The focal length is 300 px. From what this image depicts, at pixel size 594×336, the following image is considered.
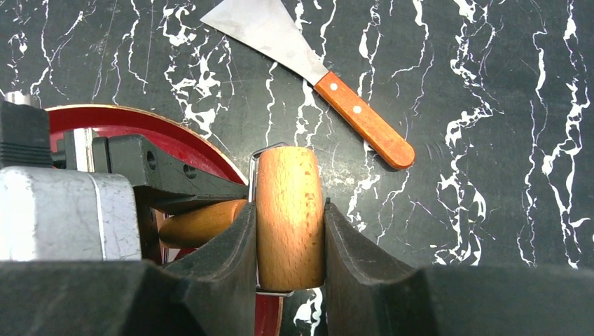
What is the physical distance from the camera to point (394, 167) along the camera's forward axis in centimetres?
28.4

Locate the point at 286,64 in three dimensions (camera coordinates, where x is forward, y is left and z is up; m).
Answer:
(0.292, 0.011, 0.103)

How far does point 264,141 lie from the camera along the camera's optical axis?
28.3cm

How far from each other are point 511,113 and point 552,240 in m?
0.134

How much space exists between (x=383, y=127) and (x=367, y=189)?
6.0 cm

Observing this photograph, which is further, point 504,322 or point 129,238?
point 129,238

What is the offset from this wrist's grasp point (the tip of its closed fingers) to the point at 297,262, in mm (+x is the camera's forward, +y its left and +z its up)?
(-28, -8, -19)

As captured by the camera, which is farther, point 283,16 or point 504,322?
point 283,16

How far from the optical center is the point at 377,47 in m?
0.310

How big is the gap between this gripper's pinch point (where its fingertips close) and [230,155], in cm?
14.2

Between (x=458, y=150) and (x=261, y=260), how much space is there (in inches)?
10.08

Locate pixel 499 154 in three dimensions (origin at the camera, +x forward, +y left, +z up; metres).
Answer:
(0.308, -0.207, 0.017)

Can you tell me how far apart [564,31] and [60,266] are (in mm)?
476

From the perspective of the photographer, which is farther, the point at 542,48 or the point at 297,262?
the point at 542,48

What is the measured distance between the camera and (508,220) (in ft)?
0.979

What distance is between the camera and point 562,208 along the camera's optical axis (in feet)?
1.005

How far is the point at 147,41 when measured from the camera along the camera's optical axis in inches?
11.21

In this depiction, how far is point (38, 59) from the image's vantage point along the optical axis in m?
0.272

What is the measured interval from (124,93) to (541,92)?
0.424 metres

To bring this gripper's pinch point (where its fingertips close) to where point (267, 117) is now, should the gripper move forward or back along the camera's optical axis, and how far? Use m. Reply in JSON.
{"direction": "forward", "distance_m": 0.138}

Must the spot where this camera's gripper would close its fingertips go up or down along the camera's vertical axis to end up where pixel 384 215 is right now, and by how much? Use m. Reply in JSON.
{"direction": "down", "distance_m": 0.024}

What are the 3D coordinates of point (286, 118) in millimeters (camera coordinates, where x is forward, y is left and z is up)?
(289, 10, 50)

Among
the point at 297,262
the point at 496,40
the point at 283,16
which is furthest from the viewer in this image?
the point at 496,40

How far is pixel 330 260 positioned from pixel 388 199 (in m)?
0.190

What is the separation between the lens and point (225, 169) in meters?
0.260

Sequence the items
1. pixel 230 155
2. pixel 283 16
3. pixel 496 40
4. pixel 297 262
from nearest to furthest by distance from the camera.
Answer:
1. pixel 297 262
2. pixel 230 155
3. pixel 283 16
4. pixel 496 40

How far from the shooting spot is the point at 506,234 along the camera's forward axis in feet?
0.971
